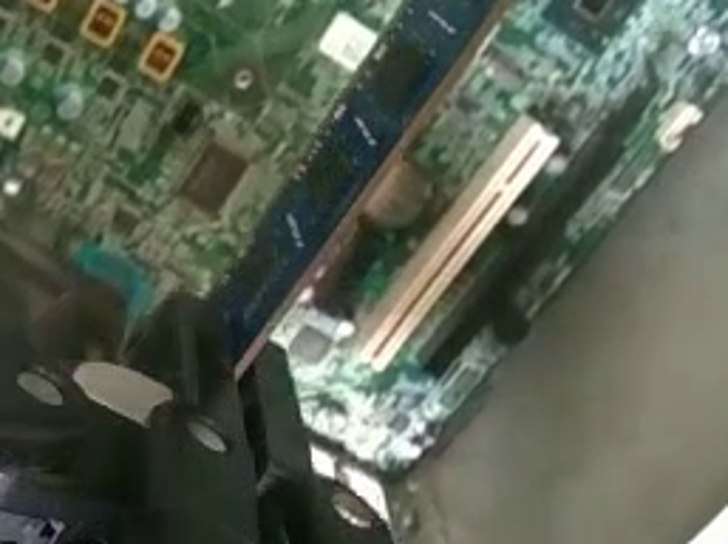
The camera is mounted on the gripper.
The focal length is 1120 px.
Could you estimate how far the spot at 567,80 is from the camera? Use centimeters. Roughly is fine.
34 cm
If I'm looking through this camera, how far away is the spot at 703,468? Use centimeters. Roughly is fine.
28 cm
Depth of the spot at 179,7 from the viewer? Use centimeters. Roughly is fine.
32 cm
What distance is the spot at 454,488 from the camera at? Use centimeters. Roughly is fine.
36 cm
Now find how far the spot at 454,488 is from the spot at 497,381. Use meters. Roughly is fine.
0.04 m
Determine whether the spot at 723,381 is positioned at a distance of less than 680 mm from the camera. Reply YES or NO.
YES
